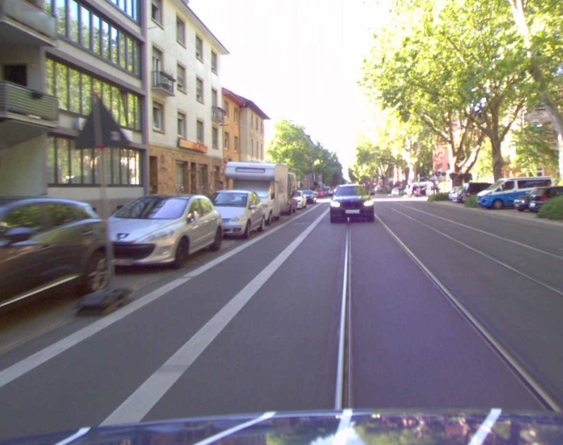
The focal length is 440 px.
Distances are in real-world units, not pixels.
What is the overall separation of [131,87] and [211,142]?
13.1m

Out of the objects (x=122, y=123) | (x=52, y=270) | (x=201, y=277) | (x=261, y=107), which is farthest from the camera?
(x=261, y=107)

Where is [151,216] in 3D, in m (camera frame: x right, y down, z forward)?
(-3.00, -0.17, 11.21)

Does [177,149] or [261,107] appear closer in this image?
[177,149]

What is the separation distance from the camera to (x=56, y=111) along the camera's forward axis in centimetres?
1620

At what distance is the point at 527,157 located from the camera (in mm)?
45557

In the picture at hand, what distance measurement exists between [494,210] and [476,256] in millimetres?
18998

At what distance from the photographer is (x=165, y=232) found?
30.4 feet

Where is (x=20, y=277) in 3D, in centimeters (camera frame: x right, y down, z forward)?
(-296, 61, 573)

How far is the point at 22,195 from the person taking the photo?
1664 centimetres

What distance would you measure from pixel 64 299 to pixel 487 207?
84.1 feet

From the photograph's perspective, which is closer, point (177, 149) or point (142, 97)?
point (142, 97)

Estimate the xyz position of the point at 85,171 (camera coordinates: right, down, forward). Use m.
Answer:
(-8.00, -2.22, 19.84)

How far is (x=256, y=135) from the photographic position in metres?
47.4

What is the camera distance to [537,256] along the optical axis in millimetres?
9564

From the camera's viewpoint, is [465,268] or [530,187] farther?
[530,187]

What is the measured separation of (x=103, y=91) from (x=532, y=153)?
44.8 metres

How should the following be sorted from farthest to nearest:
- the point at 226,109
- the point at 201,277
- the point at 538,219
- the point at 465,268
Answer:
the point at 226,109, the point at 538,219, the point at 201,277, the point at 465,268

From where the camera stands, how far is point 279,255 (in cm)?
1136

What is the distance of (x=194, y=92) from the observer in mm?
31433

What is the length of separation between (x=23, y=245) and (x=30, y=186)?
12285mm

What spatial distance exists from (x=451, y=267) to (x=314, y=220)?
44.7ft

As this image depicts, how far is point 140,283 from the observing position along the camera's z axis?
8.73 meters
